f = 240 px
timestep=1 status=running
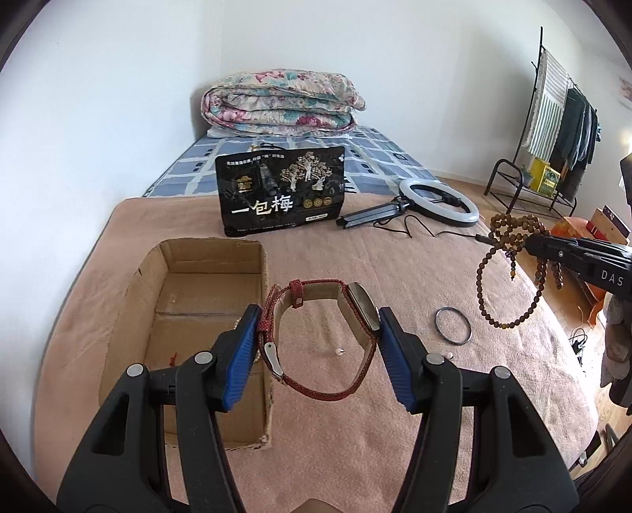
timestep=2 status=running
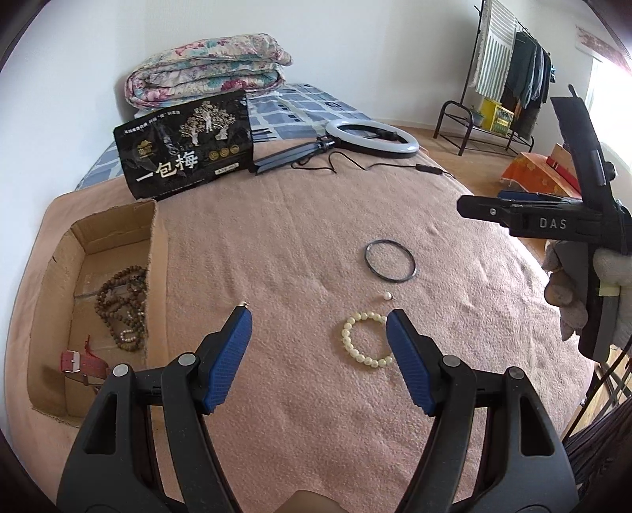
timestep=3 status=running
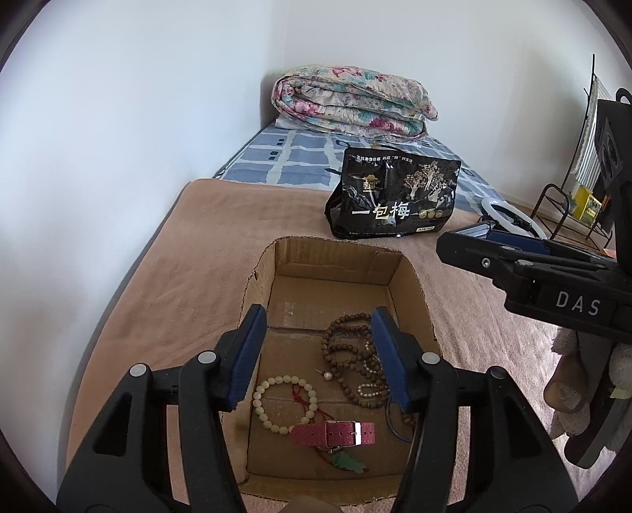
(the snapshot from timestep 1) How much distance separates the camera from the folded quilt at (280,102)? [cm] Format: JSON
{"value_cm": 92.7}
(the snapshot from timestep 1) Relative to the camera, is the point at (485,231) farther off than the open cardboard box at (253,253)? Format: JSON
{"value": true}
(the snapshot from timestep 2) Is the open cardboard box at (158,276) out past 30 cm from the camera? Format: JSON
{"value": false}
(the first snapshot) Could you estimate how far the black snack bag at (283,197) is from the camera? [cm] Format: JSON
{"value_cm": 43.0}
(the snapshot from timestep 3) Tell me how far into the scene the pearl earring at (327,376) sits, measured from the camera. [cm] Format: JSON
{"value_cm": 21.5}
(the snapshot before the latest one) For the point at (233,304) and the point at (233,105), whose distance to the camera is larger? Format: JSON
{"value": "point at (233,105)"}
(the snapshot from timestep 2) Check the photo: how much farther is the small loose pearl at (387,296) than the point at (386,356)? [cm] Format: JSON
{"value_cm": 4.1}
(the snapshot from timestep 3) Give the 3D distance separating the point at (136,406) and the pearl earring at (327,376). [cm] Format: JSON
{"value_cm": 19.6}
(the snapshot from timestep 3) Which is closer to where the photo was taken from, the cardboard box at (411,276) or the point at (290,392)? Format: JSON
{"value": "point at (290,392)"}
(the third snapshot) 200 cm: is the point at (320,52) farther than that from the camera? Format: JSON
{"value": false}
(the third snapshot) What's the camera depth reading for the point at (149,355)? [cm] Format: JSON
{"value_cm": 20.0}
